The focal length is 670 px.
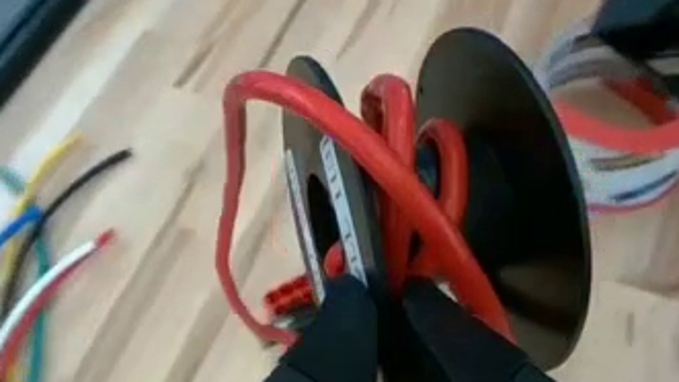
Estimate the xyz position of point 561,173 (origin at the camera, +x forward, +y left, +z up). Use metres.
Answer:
(0.128, -0.042, 0.003)

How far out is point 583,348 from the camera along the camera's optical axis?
305 millimetres

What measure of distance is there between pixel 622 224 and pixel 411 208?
0.265m

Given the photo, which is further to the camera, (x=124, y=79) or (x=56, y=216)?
(x=124, y=79)

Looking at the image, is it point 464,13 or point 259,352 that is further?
point 464,13

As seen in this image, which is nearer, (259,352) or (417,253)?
(417,253)

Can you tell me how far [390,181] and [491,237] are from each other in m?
0.040

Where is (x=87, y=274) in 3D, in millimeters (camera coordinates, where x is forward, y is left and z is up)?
(342, 133, -44)

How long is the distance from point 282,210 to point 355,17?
0.146m

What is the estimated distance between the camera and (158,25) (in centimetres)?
43.6

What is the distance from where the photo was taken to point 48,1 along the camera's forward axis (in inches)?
17.08

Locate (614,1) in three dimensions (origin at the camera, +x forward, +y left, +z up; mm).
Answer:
(217, -88, 61)

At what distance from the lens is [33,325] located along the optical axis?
325 mm

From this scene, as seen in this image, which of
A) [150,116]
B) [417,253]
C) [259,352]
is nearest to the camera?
[417,253]

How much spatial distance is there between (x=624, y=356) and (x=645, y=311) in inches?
1.00

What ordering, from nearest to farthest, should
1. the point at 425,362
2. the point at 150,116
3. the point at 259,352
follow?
1. the point at 425,362
2. the point at 259,352
3. the point at 150,116

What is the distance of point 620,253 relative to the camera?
328mm

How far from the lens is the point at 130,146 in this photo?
38.4 cm

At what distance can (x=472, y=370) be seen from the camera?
71 mm

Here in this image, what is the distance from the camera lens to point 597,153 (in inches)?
11.86

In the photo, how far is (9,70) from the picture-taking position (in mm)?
410

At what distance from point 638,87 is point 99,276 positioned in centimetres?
30.4

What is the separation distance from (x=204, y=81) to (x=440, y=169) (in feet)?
0.993
